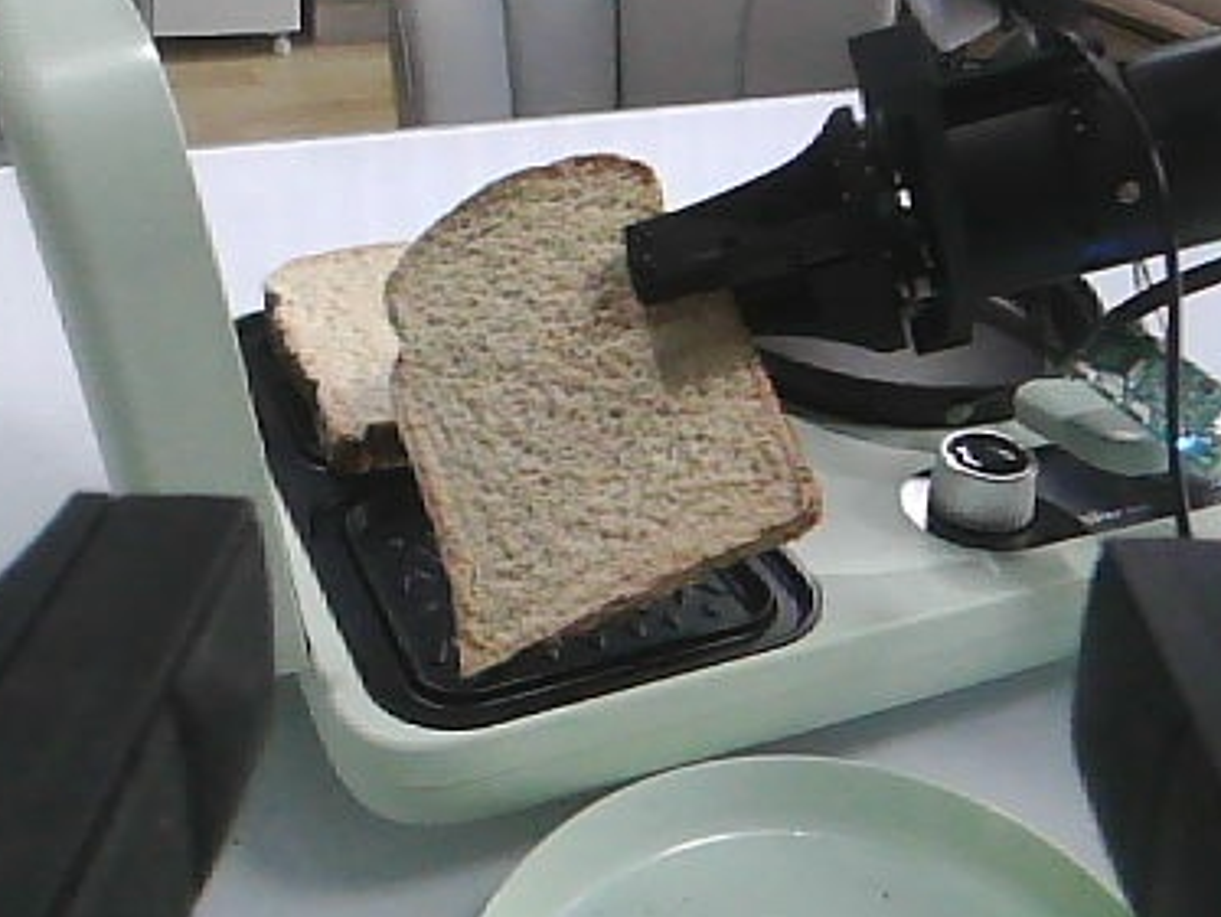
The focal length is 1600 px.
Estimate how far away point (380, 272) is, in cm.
62.0
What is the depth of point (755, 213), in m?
0.43
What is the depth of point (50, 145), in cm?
31.4
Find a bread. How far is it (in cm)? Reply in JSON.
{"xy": [599, 438], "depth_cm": 43.8}
